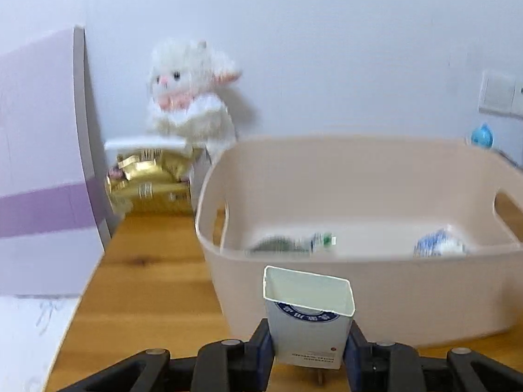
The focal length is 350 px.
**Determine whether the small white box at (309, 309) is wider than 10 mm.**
Yes.

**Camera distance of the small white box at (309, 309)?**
~117 mm.

